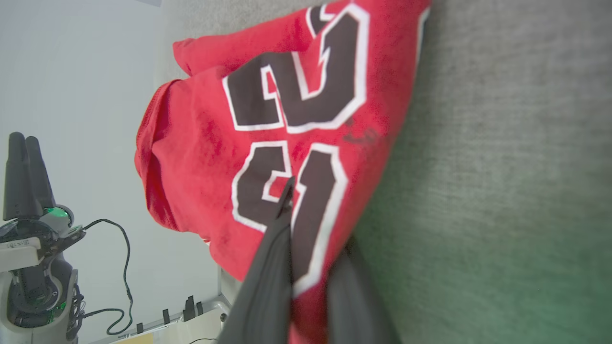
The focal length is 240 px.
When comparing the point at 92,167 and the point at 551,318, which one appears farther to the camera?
the point at 92,167

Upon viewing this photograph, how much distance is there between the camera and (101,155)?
70.6 centimetres

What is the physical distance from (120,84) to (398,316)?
0.93m

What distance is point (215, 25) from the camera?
0.20 m

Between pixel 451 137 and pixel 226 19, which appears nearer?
pixel 451 137

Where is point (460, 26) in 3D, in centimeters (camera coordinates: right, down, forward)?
(4.7, -4.4, 6.9)

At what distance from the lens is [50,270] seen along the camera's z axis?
22.0cm

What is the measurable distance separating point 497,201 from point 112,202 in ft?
3.02

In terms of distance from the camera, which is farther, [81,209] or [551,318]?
[81,209]

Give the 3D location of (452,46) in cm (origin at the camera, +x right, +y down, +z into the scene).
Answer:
(4.6, -3.8, 7.1)

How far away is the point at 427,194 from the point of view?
0.272ft

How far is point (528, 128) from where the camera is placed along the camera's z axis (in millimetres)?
60

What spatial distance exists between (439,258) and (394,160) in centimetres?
3.9

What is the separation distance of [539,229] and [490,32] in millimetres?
57

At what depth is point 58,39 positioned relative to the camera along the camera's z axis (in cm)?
61.6

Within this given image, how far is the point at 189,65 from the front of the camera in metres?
0.18

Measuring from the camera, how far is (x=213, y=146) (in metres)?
0.14

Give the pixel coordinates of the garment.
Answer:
(201, 144)
